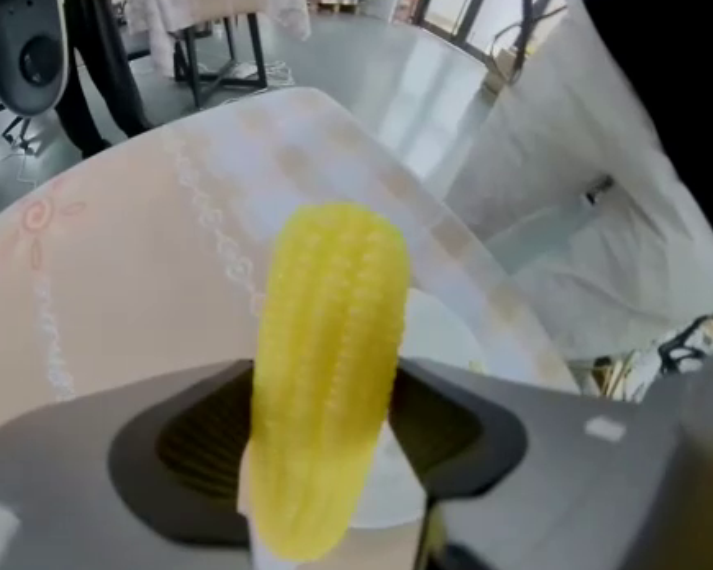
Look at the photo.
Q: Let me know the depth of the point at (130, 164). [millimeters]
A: Roughly 154 mm
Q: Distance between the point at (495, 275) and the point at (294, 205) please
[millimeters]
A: Roughly 190 mm
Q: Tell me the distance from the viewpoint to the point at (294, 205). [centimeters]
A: Roughly 18.7 cm
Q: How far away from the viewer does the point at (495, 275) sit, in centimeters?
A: Roughly 21.8 cm
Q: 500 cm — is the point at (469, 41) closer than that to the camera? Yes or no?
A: Yes
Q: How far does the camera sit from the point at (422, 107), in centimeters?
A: Roughly 151.0 cm
